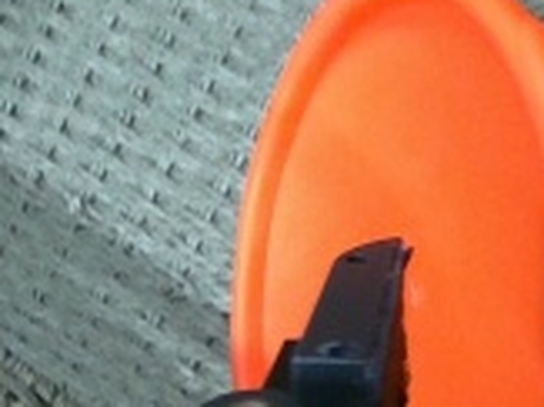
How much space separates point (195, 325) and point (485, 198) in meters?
0.127

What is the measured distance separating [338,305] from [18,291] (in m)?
0.225

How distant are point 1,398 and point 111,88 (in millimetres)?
111

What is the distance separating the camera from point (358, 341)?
7.6cm

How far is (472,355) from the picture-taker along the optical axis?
13.9 centimetres

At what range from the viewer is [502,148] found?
136 millimetres

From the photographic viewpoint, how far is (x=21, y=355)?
0.281 meters

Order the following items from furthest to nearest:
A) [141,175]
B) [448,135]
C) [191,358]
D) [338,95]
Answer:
[141,175] > [191,358] > [338,95] > [448,135]

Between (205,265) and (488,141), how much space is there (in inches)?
4.93

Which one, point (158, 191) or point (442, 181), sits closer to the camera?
point (442, 181)

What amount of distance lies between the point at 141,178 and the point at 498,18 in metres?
0.165

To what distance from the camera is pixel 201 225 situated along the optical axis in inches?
9.77

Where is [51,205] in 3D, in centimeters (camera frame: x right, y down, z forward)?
(-7.7, 0.1, 28.6)

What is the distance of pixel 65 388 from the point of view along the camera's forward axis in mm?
268

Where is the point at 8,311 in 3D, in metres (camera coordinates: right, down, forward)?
(-0.092, 0.040, 0.288)

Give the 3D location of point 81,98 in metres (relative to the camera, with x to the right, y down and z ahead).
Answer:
(-0.066, -0.038, 0.289)

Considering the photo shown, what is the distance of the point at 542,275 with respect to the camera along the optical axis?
116 mm

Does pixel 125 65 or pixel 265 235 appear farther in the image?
pixel 125 65

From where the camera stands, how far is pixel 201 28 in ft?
0.863

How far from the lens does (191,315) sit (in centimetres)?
24.4

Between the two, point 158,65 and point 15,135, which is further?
point 15,135

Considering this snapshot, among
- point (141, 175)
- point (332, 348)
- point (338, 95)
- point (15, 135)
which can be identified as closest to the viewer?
point (332, 348)

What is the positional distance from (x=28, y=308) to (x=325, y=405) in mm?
229
